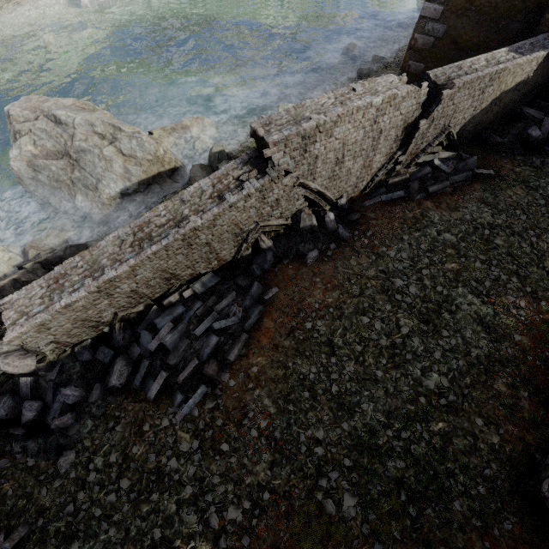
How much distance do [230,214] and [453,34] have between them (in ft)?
37.5

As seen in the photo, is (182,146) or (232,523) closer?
(232,523)

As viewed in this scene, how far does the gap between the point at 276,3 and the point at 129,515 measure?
30.8 metres

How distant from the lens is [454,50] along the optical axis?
10.4 meters

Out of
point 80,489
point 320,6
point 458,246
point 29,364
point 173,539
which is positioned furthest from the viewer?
point 320,6

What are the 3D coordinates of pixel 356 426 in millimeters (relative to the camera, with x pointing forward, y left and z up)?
(5559, -1659, -3083)

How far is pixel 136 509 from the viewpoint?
5094mm

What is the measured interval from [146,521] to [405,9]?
3108 centimetres

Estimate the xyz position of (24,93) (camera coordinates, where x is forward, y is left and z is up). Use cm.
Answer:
(1680, 1530, 1110)

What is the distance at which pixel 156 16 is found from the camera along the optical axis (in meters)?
20.8

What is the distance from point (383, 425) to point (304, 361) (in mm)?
2002

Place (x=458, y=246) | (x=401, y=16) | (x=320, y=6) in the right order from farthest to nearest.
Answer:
1. (x=320, y=6)
2. (x=401, y=16)
3. (x=458, y=246)

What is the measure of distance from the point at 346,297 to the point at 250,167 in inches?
152

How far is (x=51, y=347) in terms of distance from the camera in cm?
612

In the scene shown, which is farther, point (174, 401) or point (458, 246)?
point (458, 246)

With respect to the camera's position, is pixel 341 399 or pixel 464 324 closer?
pixel 341 399

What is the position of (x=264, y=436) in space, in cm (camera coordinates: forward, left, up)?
(554, 20, -326)

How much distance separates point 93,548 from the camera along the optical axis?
191 inches

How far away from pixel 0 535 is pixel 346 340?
24.6 feet

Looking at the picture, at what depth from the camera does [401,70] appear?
11734 mm

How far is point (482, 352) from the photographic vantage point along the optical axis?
618 cm

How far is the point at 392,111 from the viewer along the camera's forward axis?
6.62 metres

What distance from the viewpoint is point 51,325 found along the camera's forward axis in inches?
222
